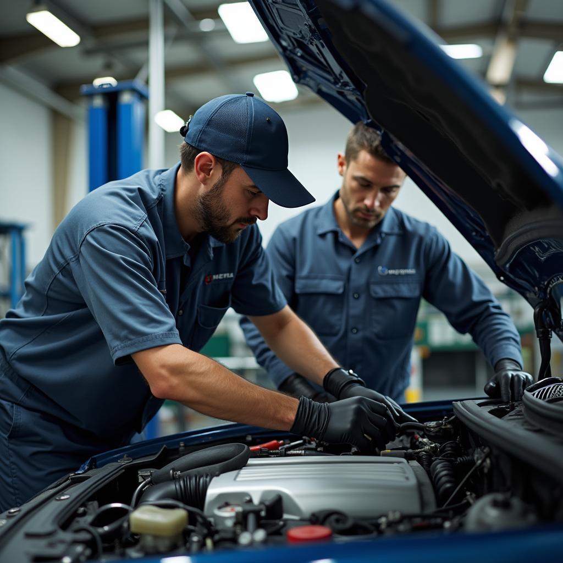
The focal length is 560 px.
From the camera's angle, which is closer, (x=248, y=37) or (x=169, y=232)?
(x=169, y=232)

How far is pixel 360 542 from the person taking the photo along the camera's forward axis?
2.09ft

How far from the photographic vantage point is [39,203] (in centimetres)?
805

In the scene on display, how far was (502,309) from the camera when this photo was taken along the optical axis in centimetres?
201

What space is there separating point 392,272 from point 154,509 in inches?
60.5

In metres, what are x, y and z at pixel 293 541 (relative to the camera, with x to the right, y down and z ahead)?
(0.02, 0.36, 0.76)

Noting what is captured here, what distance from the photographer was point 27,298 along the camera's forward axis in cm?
152

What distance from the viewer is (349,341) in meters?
2.16

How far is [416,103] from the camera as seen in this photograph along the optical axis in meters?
1.06

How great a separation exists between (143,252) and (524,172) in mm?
848

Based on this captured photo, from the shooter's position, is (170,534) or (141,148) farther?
(141,148)

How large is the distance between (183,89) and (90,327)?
277 inches

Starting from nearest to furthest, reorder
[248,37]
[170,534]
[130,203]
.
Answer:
[170,534]
[130,203]
[248,37]

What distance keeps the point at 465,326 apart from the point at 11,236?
17.8ft

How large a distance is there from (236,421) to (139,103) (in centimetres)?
230

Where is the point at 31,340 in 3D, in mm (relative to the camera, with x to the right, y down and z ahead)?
(-664, 157, 1473)

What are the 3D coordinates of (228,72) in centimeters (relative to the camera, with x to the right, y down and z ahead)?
(-67, -267, 708)

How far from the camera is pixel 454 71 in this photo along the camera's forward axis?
0.74m

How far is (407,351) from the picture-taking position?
2.25m

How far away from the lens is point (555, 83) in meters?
7.30

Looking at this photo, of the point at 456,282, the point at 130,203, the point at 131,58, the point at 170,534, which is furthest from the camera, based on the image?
the point at 131,58

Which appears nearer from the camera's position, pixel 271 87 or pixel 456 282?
pixel 456 282

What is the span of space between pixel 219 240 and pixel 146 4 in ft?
17.0
